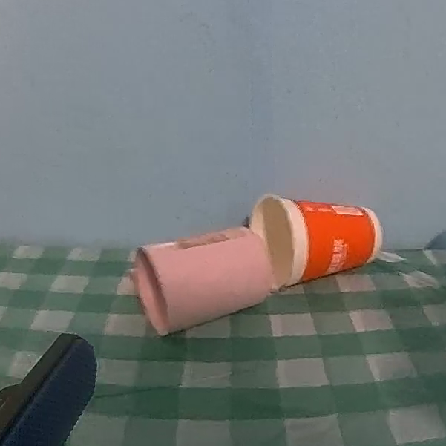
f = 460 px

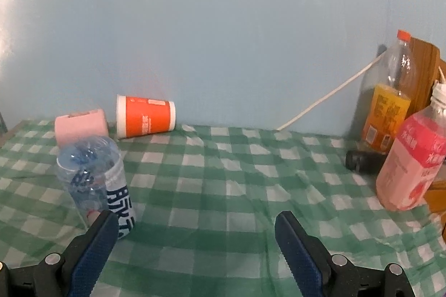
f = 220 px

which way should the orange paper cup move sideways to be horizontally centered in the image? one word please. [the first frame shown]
left
